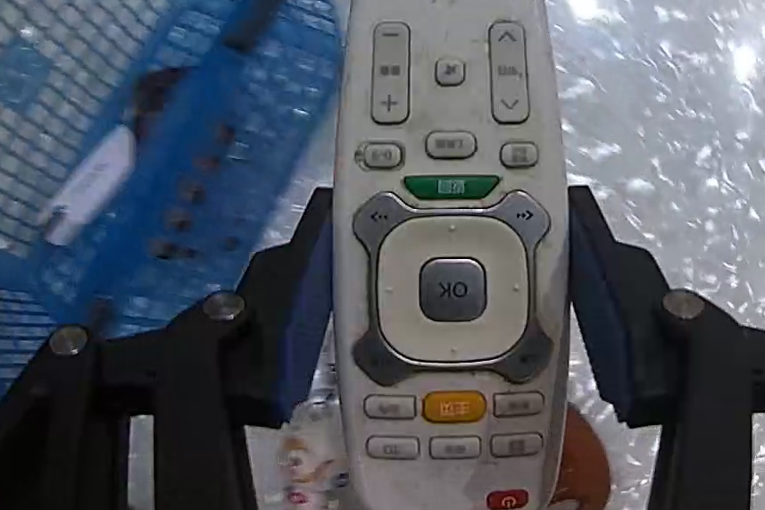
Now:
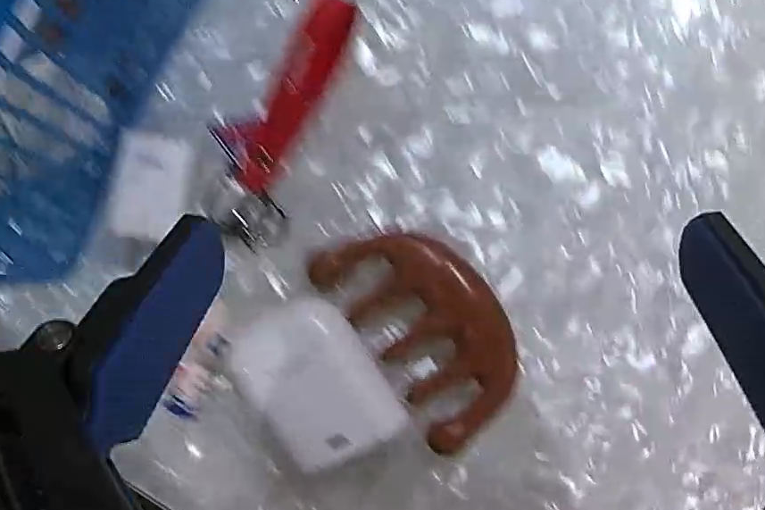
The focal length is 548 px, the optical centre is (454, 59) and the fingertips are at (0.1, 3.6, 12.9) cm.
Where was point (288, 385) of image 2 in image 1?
[407, 504]
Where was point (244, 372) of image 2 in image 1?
[365, 493]
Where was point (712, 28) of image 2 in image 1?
out of view
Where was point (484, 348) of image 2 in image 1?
[583, 476]
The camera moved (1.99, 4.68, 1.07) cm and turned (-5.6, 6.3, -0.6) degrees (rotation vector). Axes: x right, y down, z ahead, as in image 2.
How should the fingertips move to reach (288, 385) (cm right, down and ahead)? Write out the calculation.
Match in image 1: (407, 504)
Lens distortion: too large to triangulate
Estimated depth ~ 16.5 cm
Right of the camera ~ -5.9 cm
Down from the camera ~ 11.7 cm
From the fingertips = (right, down, depth) - fingertips = (-5.9, 11.7, 16.5) - (0.1, 3.6, 12.9) = (-6.0, 8.1, 3.6) cm
If I closed now, would that point be between the fingertips? no
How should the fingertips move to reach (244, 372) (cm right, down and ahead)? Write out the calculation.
Match in image 1: (365, 493)
Lens distortion: too large to triangulate
Estimated depth ~ 16.7 cm
Right of the camera ~ -7.7 cm
Down from the camera ~ 11.5 cm
From the fingertips = (right, down, depth) - fingertips = (-7.7, 11.5, 16.7) - (0.1, 3.6, 12.9) = (-7.8, 7.9, 3.8) cm
If I closed now, would that point be between the fingertips? no
